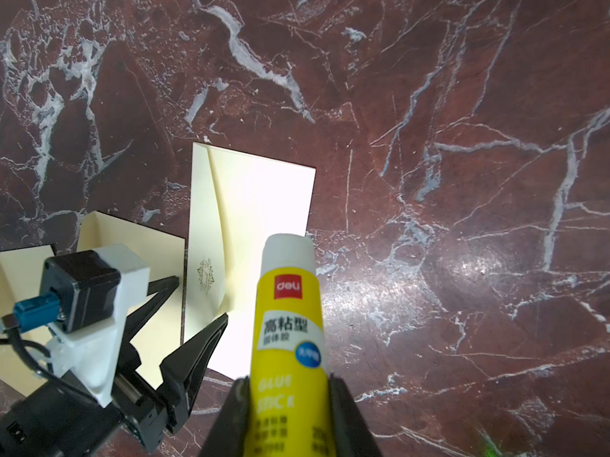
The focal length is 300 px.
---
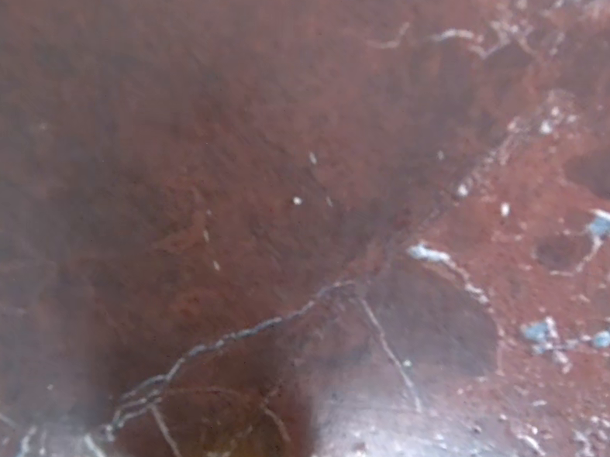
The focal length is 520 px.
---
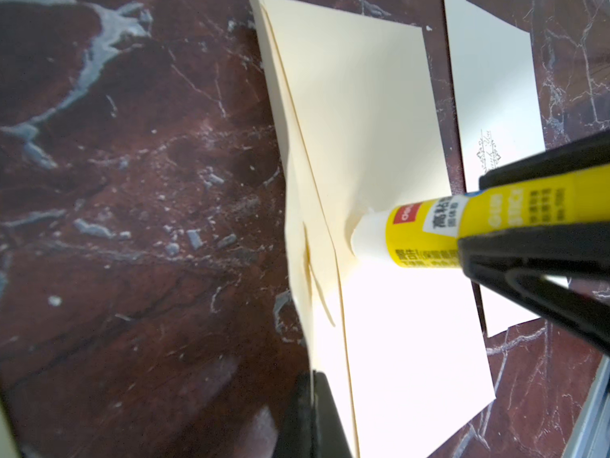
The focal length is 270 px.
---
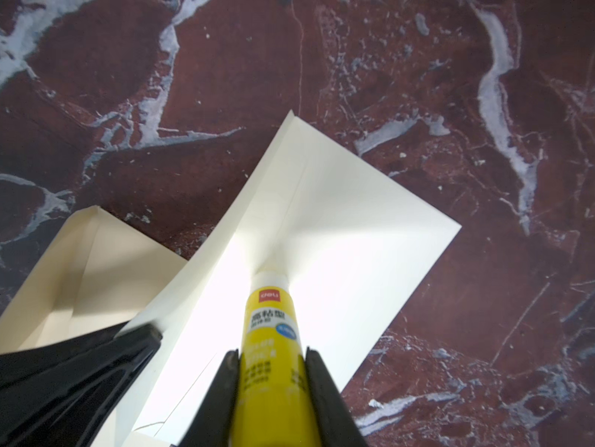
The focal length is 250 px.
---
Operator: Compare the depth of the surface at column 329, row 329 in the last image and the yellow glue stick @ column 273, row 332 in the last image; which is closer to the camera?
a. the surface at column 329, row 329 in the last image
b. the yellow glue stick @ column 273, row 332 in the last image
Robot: b.
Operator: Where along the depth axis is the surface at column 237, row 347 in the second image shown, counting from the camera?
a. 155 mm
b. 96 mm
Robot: b.
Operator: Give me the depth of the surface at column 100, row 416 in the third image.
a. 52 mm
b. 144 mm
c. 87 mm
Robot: c.
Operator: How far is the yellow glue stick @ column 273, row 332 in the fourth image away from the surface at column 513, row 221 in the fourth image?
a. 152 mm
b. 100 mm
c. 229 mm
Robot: a.
